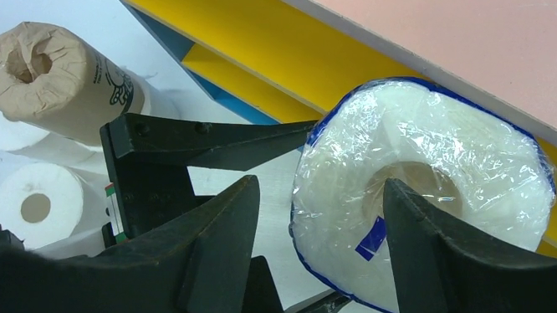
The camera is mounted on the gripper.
Which side would I find the blue-and-white Tempo roll @ [444, 161] on relative to my fingers, left or right?
A: left
B: right
-> B: right
Left of the end effector or right of it, where's the brown-wrapped roll @ [49, 82]?
A: right
B: left
-> B: left
